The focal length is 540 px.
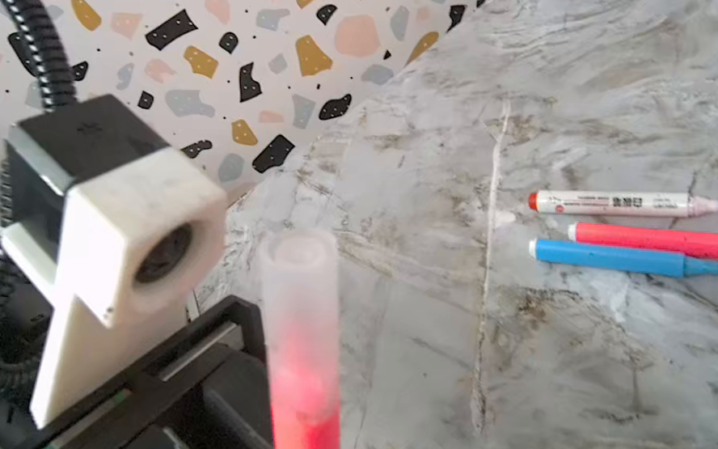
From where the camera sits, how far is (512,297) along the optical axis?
40.7cm

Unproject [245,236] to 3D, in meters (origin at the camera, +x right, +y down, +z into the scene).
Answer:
(-0.125, 0.011, 0.587)

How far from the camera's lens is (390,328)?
0.440 metres

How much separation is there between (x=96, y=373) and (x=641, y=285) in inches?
13.27

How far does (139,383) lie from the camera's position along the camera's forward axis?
16.7 cm

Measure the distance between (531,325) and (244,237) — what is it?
12.57 inches

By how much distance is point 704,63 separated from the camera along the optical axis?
0.449 meters

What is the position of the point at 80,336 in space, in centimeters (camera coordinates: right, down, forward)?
(-7.3, 2.7, 14.0)

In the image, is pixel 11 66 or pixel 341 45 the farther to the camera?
pixel 341 45

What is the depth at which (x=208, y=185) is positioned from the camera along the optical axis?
4.97 inches

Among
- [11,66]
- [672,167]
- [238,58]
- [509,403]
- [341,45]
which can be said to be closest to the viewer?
[509,403]

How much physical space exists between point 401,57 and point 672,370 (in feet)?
1.596

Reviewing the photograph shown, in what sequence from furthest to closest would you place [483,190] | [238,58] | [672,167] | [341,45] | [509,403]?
1. [341,45]
2. [238,58]
3. [483,190]
4. [672,167]
5. [509,403]

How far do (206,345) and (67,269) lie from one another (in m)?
0.077

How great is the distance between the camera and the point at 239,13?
0.597 m

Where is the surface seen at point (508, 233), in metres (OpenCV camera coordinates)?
(0.118, 0.005, 0.441)

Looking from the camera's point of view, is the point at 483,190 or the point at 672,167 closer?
the point at 672,167

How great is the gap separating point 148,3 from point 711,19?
0.535 meters

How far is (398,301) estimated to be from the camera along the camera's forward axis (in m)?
0.450

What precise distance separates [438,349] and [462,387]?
3.3 cm

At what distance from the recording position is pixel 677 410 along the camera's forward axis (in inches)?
12.72

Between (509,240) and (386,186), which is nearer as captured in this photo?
(509,240)

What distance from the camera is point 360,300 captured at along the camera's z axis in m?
0.469
